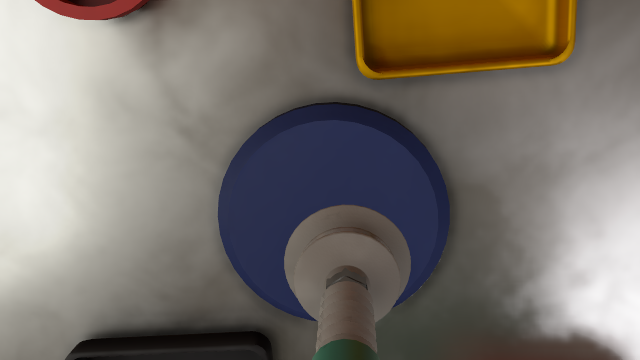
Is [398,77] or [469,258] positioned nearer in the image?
[398,77]

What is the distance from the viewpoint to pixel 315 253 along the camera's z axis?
172 mm

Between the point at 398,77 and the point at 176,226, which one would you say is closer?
the point at 398,77

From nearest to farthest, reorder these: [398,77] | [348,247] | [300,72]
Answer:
1. [348,247]
2. [398,77]
3. [300,72]

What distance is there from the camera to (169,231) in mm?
298

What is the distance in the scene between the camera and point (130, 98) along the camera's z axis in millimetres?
278

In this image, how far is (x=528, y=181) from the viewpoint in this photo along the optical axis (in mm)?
280

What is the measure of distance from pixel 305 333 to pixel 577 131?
7.33 inches

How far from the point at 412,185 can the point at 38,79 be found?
0.665 ft

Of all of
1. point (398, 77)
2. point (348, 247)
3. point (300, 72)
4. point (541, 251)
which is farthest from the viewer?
point (541, 251)

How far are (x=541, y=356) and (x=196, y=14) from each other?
10.62 inches

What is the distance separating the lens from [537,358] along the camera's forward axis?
309mm

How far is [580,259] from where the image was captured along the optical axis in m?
0.290

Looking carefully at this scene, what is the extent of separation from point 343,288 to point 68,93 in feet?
0.659

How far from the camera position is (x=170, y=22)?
0.266m

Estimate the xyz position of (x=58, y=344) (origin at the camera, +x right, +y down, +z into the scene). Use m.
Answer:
(-0.159, 0.100, 0.323)

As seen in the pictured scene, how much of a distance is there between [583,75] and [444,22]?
75 millimetres

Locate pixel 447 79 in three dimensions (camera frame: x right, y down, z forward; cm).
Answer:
(6.4, -5.1, 26.7)

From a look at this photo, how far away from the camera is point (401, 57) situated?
261 mm

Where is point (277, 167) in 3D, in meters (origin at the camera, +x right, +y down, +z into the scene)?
(-0.022, -0.006, 0.270)

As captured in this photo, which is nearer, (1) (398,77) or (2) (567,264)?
(1) (398,77)

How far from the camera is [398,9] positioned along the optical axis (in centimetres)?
25.5

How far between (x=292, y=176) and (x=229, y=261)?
0.224ft
